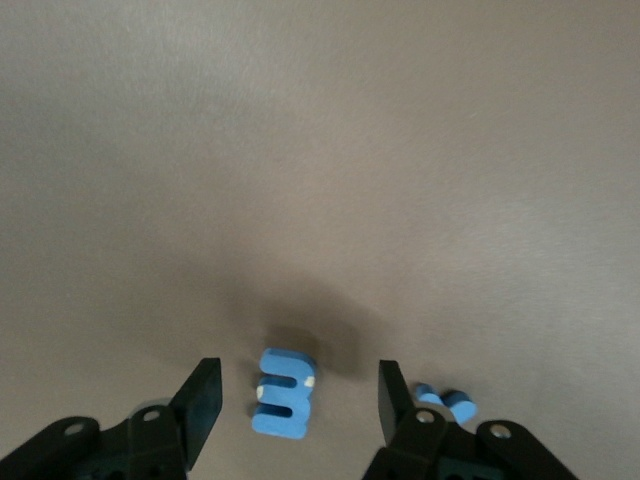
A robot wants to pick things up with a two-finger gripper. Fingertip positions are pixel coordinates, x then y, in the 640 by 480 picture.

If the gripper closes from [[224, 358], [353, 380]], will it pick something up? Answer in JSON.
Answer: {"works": true}

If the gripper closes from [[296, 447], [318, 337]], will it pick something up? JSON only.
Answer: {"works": true}

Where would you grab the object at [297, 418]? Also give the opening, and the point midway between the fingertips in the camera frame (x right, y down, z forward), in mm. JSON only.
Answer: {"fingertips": [[234, 382], [337, 397]], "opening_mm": 46, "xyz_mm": [-16, 64, 169]}

